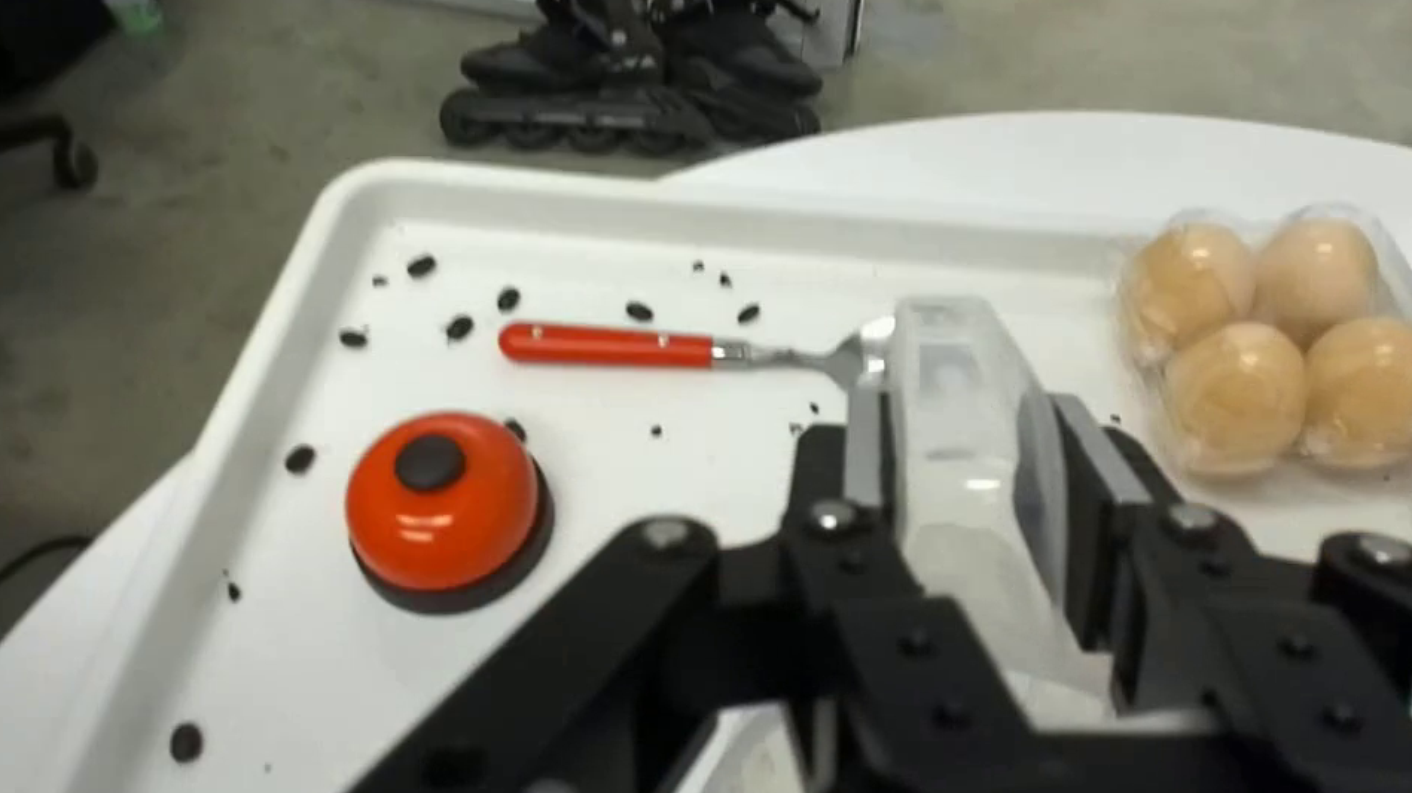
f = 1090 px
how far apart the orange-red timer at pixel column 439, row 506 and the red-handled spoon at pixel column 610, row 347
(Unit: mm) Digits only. 105
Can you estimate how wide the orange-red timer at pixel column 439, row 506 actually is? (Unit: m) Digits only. 0.062
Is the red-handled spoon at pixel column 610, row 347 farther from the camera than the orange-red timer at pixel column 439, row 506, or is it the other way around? red-handled spoon
